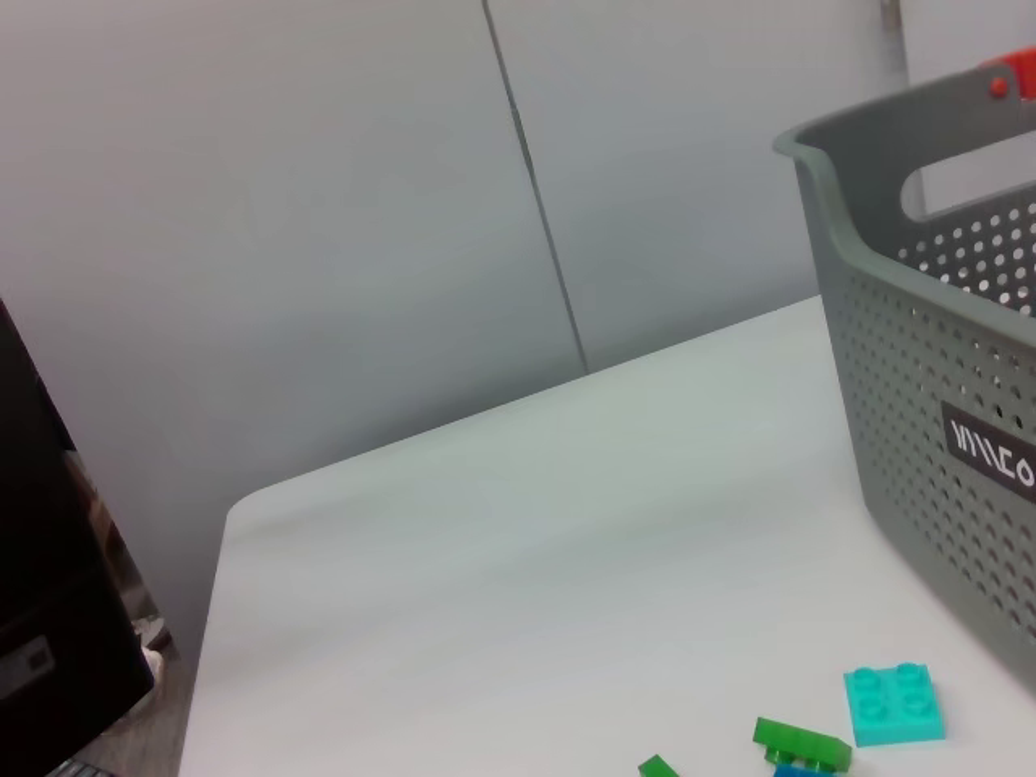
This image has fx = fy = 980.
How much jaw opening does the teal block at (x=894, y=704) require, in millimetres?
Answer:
31 millimetres
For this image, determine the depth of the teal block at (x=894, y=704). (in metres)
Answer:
0.370 metres
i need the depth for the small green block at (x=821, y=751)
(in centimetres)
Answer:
35.8 centimetres
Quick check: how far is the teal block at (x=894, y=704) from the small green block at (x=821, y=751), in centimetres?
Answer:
3.6 centimetres
